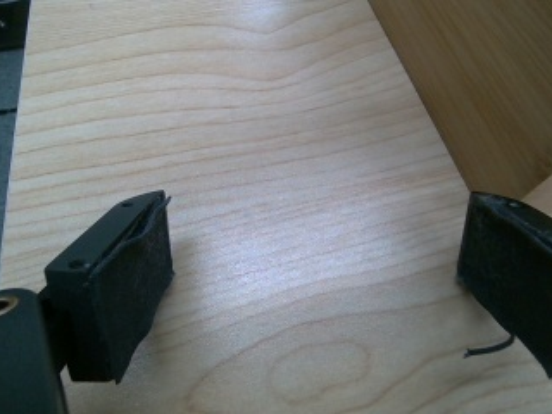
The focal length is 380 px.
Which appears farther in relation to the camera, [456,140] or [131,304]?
[456,140]

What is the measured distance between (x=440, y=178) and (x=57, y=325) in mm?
106

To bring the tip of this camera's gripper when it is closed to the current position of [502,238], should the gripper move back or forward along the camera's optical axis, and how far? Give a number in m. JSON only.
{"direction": "back", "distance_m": 0.036}

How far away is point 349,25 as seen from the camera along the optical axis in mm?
148

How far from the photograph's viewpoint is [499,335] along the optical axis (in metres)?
0.09

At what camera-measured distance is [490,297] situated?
0.262ft

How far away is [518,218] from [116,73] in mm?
134

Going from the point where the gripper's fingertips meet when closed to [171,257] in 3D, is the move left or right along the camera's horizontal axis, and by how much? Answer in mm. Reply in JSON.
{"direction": "left", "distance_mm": 38}

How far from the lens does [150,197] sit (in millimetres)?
84

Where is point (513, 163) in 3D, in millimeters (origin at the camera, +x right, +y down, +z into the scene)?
(62, -11, 96)

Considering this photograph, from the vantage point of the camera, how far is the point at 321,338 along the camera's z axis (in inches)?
3.67

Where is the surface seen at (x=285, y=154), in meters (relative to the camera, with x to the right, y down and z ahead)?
(0.003, -0.017, 0.120)

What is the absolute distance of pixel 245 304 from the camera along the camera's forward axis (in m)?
0.10

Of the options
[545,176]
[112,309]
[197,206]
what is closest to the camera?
[112,309]

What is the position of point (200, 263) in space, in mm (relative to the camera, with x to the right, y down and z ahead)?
(-21, 15, 103)

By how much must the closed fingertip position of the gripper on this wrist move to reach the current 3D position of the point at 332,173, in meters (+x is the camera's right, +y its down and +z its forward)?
(0.007, -0.012, 0.005)

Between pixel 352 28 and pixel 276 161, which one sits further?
pixel 352 28

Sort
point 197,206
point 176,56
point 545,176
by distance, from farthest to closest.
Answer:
point 176,56 > point 197,206 > point 545,176

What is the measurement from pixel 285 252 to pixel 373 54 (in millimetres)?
86

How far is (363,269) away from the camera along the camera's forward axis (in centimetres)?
10.2

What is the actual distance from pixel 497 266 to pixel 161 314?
0.08 m

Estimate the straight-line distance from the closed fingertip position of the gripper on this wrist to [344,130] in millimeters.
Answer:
32

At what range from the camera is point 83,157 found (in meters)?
0.12

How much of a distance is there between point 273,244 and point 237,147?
0.04 m

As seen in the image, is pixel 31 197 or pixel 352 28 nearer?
pixel 31 197

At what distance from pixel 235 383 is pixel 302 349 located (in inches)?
0.71

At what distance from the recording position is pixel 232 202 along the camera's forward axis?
0.367 feet
